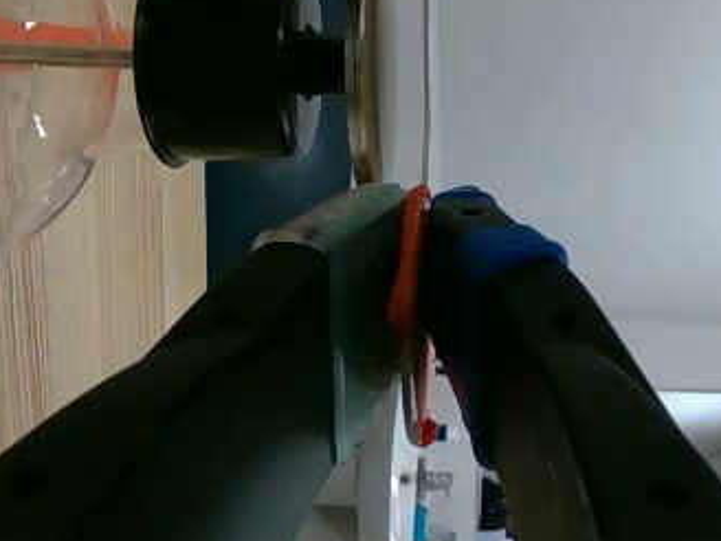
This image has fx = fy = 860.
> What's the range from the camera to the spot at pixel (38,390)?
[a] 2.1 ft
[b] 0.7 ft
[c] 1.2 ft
c
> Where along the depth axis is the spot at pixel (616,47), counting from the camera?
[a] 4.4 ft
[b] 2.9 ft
a
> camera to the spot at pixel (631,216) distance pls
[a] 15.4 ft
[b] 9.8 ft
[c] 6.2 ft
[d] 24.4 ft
c
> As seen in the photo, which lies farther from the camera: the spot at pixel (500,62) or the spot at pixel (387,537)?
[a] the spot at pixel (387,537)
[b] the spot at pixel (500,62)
a
